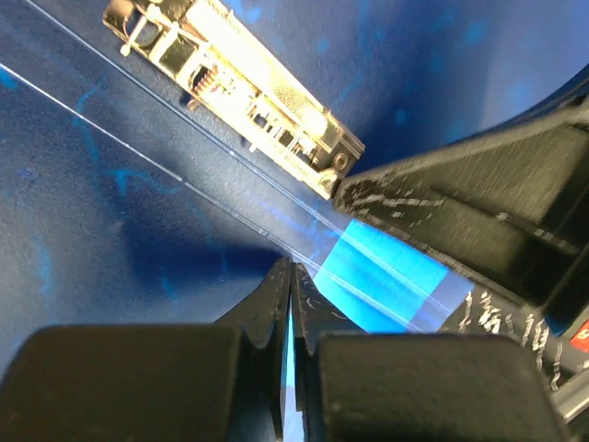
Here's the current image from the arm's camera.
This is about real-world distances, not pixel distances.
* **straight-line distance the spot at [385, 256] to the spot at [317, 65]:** 9.4 cm
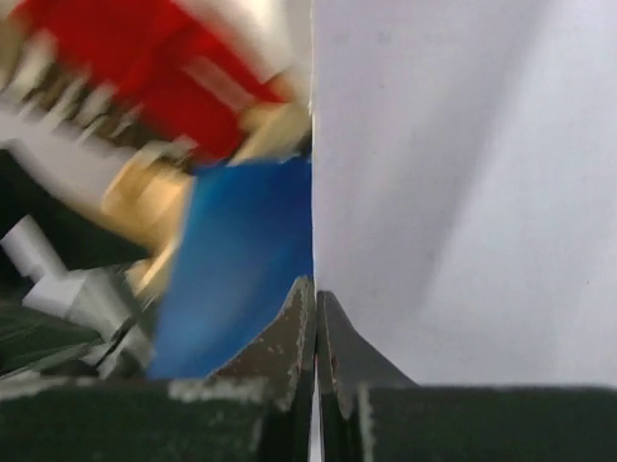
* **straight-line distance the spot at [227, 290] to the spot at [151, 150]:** 18.9 cm
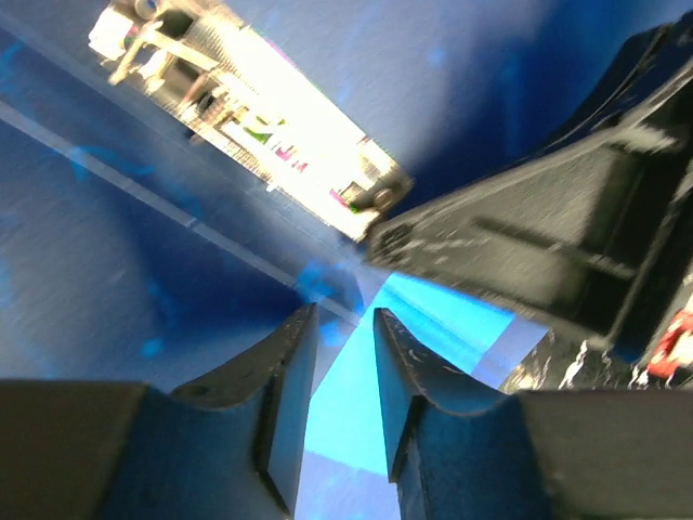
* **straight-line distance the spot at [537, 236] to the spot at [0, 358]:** 16.2 cm
